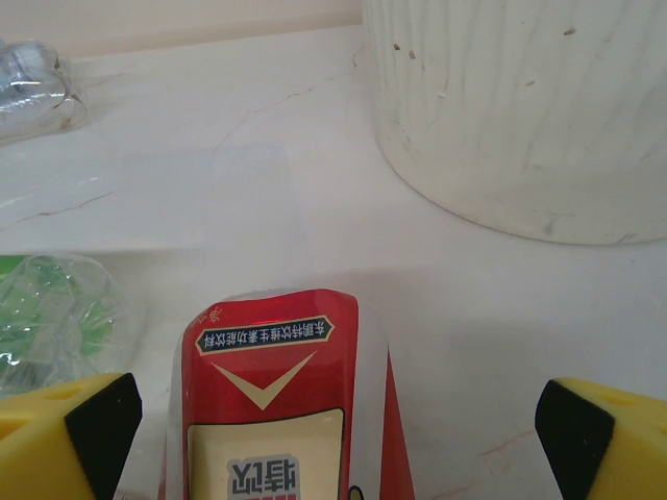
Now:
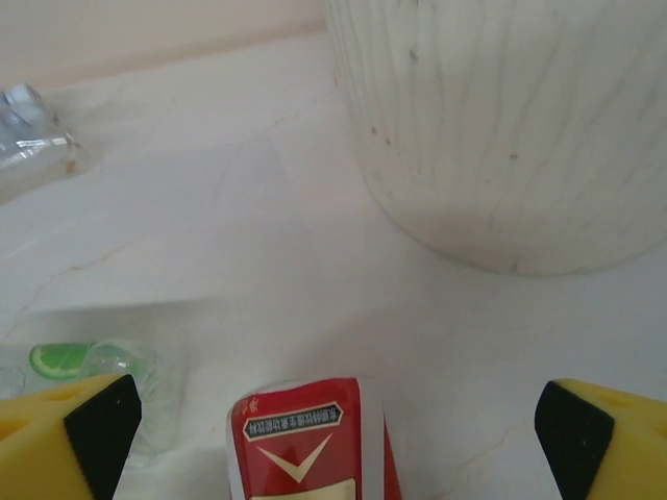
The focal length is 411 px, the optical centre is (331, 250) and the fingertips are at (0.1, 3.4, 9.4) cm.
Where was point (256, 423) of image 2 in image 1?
[215, 335]
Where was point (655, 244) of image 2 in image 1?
out of view
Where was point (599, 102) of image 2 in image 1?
out of view
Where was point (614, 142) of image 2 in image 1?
out of view
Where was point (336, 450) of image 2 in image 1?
[319, 372]
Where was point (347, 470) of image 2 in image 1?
[333, 398]
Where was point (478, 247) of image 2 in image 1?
[508, 199]
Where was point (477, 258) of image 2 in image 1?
[505, 219]
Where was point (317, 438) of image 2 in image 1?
[294, 355]
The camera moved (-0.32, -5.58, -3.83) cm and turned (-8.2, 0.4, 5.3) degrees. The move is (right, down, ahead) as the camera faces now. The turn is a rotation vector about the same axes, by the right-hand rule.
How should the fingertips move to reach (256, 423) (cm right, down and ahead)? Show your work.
Match in image 1: (215, 335)
Lens distortion: small
Without the rotation = (215, 335) rotated by (8.2, -0.4, -5.3) degrees = (220, 285)
Shift in y = 285 - 423 = -138 px
Pixels from centre = 285 - 250 = 35 px
Depth = (focal length * move down - pixels from centre * move ahead) / shift = (411 * (-5.58) - 35 * (-3.83)) / (-138) = (-2293.38 - (-134.05)) / (-138) = -2159.33 / (-138) = 15.6 cm
Right of the camera = (x - centre x) * depth / focal length = (256 - 331) * 15.6 / 411 = -2.8 cm
Down from the camera = (y - centre y) * depth / focal length = (423 - 250) * 15.6 / 411 = 6.6 cm
From the fingertips = (right, down, depth) - fingertips = (-2.8, 6.6, 15.6) - (0.1, 3.4, 9.4) = (-2.9, 3.2, 6.2) cm
Between the fingers? no
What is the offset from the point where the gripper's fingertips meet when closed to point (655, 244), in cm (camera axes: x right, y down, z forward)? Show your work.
Match in image 1: out of view, so can't triangulate
Depth by eye: about 22.4 cm
Right of the camera: about 17.9 cm
Down from the camera: about -0.3 cm
From the fingertips = (right, down, depth) - fingertips = (17.9, -0.3, 22.4) - (0.1, 3.4, 9.4) = (17.8, -3.7, 13.0) cm
Between the fingers? no
